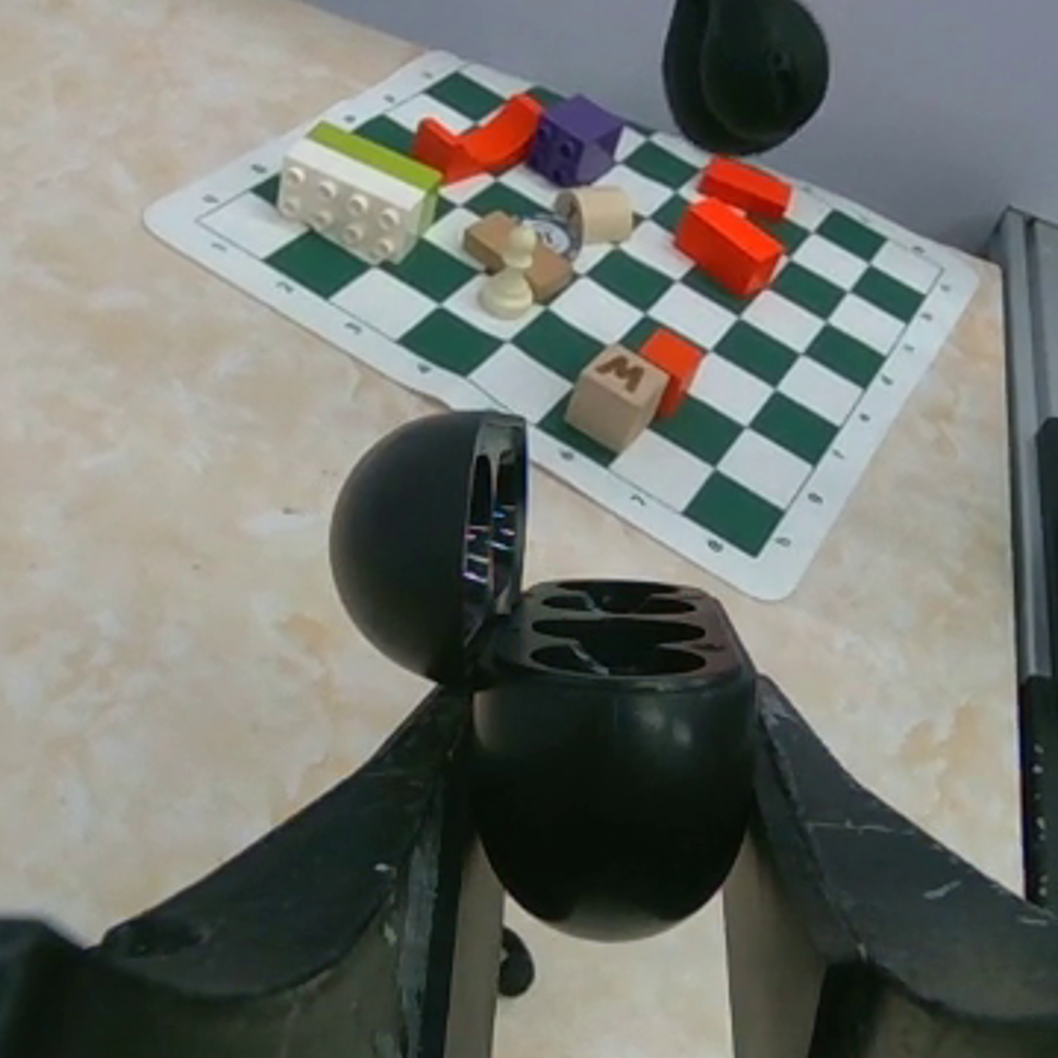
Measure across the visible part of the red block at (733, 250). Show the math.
Actual span ≈ 5.5 cm
Endpoints: (688, 215), (769, 278)
Span in pixels = √((769 − 688)² + (278 − 215)²) = 103 px
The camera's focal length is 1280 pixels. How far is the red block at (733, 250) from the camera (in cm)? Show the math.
Distance from the camera = focal length × actual span / span in pixels = 1280 × 5.5 / 103 = 68.3 cm
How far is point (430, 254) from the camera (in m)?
0.613
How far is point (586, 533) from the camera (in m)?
0.522
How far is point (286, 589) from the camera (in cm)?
46.1
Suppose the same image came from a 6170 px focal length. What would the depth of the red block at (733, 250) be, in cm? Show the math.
Distance from the camera = focal length × actual span / span in pixels = 6170 × 5.5 / 103 = 329.5 cm
